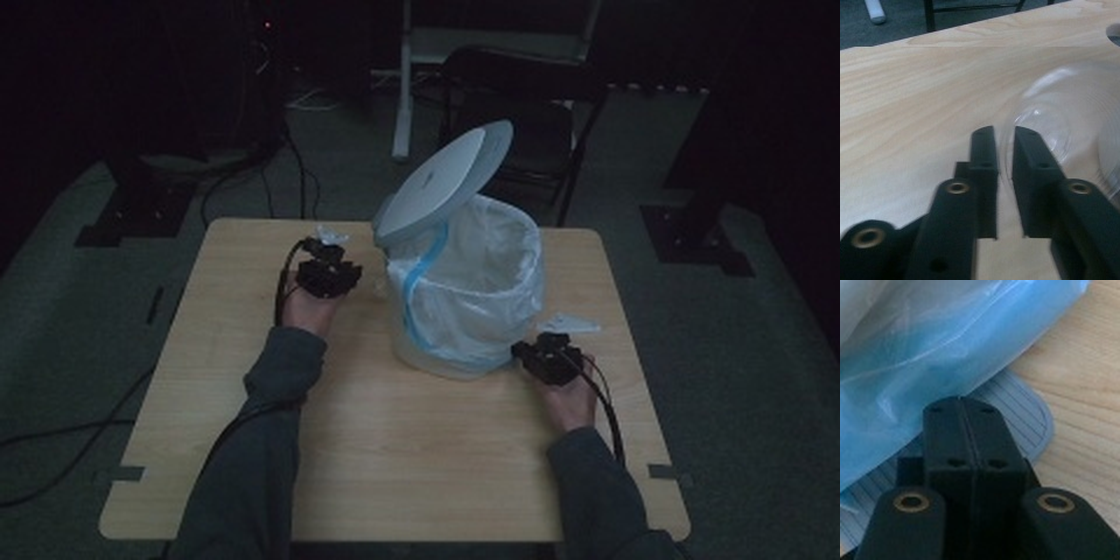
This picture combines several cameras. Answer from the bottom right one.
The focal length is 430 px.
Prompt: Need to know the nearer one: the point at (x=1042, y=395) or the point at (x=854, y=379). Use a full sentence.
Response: Between the point at (x=1042, y=395) and the point at (x=854, y=379), the one more in the foreground is the point at (x=854, y=379).

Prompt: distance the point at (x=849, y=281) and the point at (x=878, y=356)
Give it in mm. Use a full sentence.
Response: Taking depth into account, the point at (x=849, y=281) and the point at (x=878, y=356) are 36 millimetres apart.

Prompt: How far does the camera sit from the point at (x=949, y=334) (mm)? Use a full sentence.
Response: From the viewpoint of this photo, the point at (x=949, y=334) is 105 millimetres away.

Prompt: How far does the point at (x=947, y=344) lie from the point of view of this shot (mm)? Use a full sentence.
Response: The scene depth at the point at (x=947, y=344) is 105 millimetres.

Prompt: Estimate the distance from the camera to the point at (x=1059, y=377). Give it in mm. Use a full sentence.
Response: Measured from the camera, the point at (x=1059, y=377) is 147 millimetres away.

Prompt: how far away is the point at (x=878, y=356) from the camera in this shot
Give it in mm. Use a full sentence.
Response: Looking through the camera, the point at (x=878, y=356) is about 98 millimetres away.

